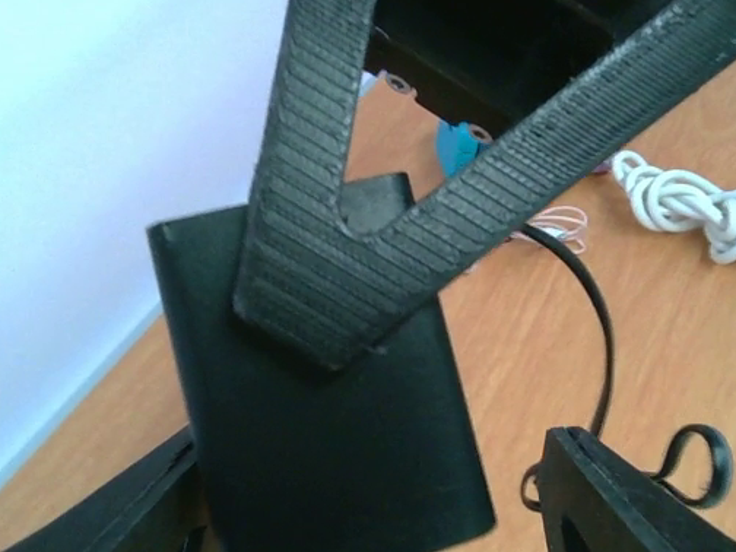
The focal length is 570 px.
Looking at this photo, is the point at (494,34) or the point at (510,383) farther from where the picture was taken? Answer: The point at (510,383).
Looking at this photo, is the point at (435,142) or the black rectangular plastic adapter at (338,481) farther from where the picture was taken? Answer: The point at (435,142).
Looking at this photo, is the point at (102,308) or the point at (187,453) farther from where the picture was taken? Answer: The point at (102,308).
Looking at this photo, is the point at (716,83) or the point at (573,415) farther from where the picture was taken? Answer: The point at (716,83).
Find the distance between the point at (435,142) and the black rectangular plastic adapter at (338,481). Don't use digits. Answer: Twenty inches.
